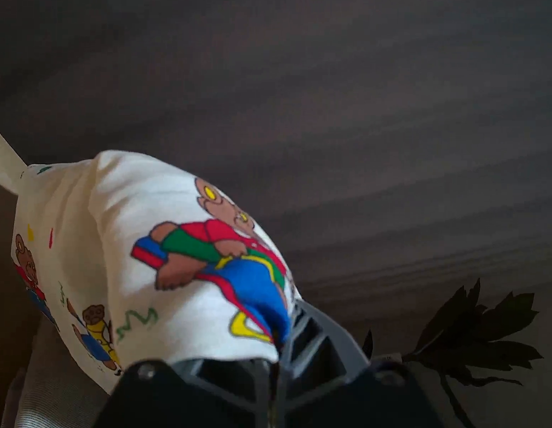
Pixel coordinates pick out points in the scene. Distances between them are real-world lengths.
**Question:** how far away is the spot at (234,326) from the spot at (145,117)
**Answer:** around 77 centimeters

**Question:** distance from camera to the spot at (524,237)?
**Answer:** around 111 centimeters

**Question:** How far into the scene is the spot at (234,326), counting from the camera?
**Answer:** around 9 centimeters

**Question:** What's the camera depth reading for the spot at (0,159)?
**Answer:** around 24 centimeters

**Question:** What's the z-distance of the spot at (138,82) from the camera?
**Answer:** around 71 centimeters

